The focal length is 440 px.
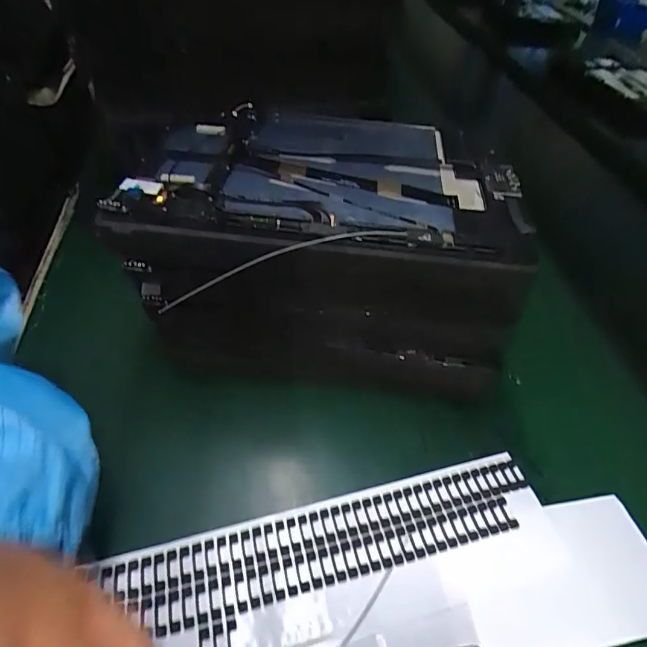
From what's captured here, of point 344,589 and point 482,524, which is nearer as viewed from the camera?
point 344,589

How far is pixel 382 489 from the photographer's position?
0.932 ft

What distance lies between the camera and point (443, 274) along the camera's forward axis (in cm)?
24.1

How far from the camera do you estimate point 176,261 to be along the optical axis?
0.25m

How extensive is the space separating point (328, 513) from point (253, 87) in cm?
31.8

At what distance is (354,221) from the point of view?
249 mm

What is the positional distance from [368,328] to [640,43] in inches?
49.53

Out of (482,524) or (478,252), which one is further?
(482,524)

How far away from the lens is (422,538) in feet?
0.87

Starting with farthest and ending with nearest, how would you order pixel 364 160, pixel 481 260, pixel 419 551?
1. pixel 364 160
2. pixel 419 551
3. pixel 481 260

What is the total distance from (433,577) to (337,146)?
27.8cm

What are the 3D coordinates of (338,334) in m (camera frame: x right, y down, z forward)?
(0.010, 0.007, 0.287)

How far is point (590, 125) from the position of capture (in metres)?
0.75

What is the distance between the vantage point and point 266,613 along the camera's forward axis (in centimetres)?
23.6

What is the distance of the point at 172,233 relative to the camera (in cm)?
24.0

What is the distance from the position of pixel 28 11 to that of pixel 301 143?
0.41 meters

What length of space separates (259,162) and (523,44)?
111.5cm

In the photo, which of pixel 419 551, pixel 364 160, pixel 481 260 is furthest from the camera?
pixel 364 160

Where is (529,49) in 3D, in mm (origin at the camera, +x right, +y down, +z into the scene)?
(498, -665, 1061)

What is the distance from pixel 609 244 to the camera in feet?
2.80

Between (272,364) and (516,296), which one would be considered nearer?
(516,296)

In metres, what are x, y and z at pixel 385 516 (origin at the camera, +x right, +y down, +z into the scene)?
(0.039, 0.120, 0.273)

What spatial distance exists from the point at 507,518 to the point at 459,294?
14.5 cm
